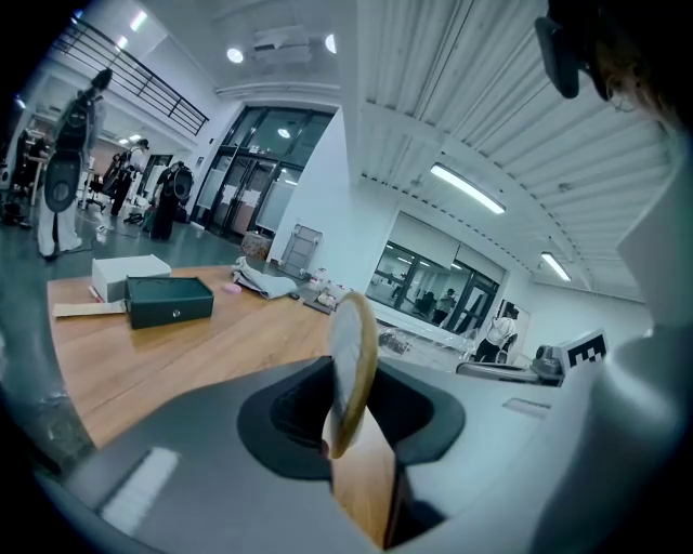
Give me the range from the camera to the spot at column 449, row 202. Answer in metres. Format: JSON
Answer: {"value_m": 2.64}
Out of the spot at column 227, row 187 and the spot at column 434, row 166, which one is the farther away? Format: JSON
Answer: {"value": "spot at column 227, row 187"}
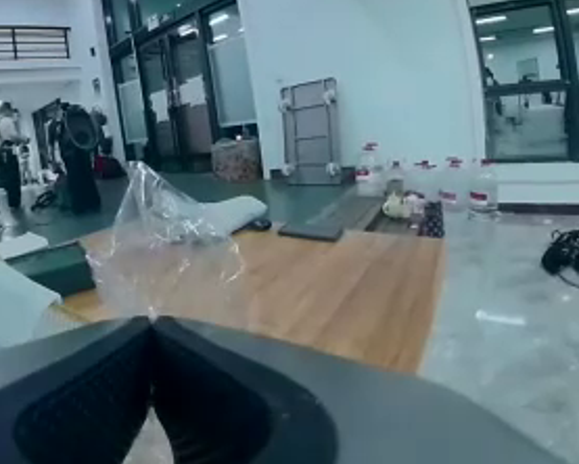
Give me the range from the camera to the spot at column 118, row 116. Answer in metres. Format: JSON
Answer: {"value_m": 4.99}
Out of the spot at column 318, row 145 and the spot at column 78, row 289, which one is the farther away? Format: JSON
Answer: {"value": "spot at column 318, row 145"}
